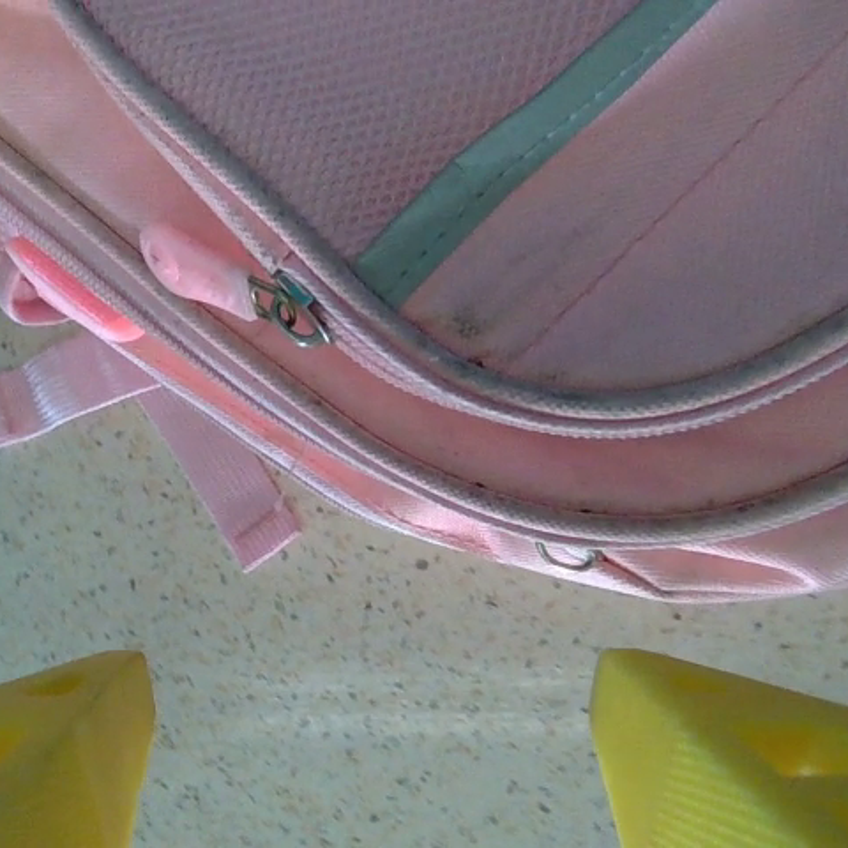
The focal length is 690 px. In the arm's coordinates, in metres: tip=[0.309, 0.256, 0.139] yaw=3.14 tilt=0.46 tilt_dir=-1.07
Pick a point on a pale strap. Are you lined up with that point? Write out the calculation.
Pale strap: at (78, 378)
Going straight down, the gripper lands at: (464, 518)
Error right in the image ≈ -0.133 m
Error up in the image ≈ 0.046 m
Image right, in the arm's axes = (cos(yaw), sin(yaw)) = (cos(3.14), sin(3.14)) = (-1.000, 0.002)
Image up, in the arm's axes = (-sin(yaw), cos(yaw)) = (-0.002, -1.000)
Move = error right × image right + error up × image up = -0.133 × (-1.000, 0.002) + 0.046 × (-0.002, -1.000) = (0.133, -0.046) m
Target = tip + move = (0.309, 0.256) + (0.133, -0.046) = (0.442, 0.210) m
Distance to move = √(0.133² + (-0.046)²) = 0.141 m
Lined up (within 0.02 m)? 0.141 ≥ 0.02, so no
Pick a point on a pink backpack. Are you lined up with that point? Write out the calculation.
Pink backpack: at (553, 281)
Going straight down, the gripper lands at: (464, 518)
Error right in the image ≈ 0.023 m
Error up in the image ≈ 0.055 m
Image right, in the arm's axes = (cos(yaw), sin(yaw)) = (cos(3.14), sin(3.14)) = (-1.000, 0.002)
Image up, in the arm's axes = (-sin(yaw), cos(yaw)) = (-0.002, -1.000)
Move = error right × image right + error up × image up = 0.023 × (-1.000, 0.002) + 0.055 × (-0.002, -1.000) = (-0.023, -0.055) m
Target = tip + move = (0.309, 0.256) + (-0.023, -0.055) = (0.286, 0.201) m
Distance to move = √((-0.023)² + (-0.055)²) = 0.060 m
Lined up (within 0.02 m)? 0.060 ≥ 0.02, so no
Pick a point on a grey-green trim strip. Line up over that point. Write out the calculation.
Grey-green trim strip: at (474, 184)
Going straight down, the gripper lands at: (464, 518)
Error right in the image ≈ 0.013 m
Error up in the image ≈ 0.068 m
Image right, in the arm's axes = (cos(yaw), sin(yaw)) = (cos(3.14), sin(3.14)) = (-1.000, 0.002)
Image up, in the arm's axes = (-sin(yaw), cos(yaw)) = (-0.002, -1.000)
Move = error right × image right + error up × image up = 0.013 × (-1.000, 0.002) + 0.068 × (-0.002, -1.000) = (-0.013, -0.068) m
Target = tip + move = (0.309, 0.256) + (-0.013, -0.068) = (0.296, 0.188) m
Distance to move = √((-0.013)² + (-0.068)²) = 0.069 m
Lined up before moving (within 0.02 m)? 0.069 ≥ 0.02, so no
